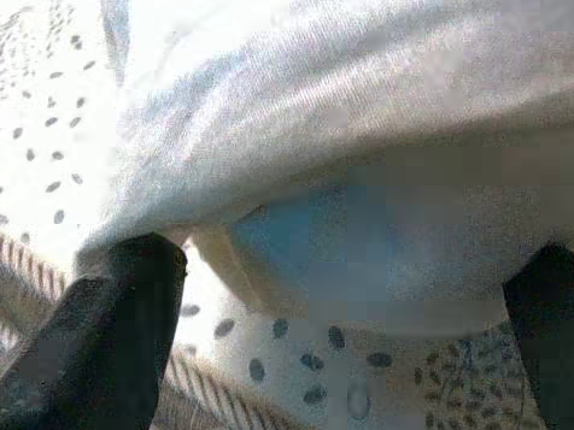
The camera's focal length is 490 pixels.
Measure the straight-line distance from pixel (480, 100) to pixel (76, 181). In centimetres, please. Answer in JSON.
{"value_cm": 19.5}
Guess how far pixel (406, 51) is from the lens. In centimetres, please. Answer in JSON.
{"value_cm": 6.1}
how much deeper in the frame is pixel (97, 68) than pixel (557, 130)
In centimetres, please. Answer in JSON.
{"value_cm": 19.1}
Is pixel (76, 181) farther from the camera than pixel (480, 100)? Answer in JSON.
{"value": true}
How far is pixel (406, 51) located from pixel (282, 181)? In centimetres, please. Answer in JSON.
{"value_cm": 2.4}
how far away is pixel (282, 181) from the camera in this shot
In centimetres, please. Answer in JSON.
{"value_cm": 7.0}
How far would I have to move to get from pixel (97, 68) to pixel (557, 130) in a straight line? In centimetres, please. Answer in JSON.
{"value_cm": 23.9}
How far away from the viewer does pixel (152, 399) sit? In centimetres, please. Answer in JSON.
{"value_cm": 8.0}
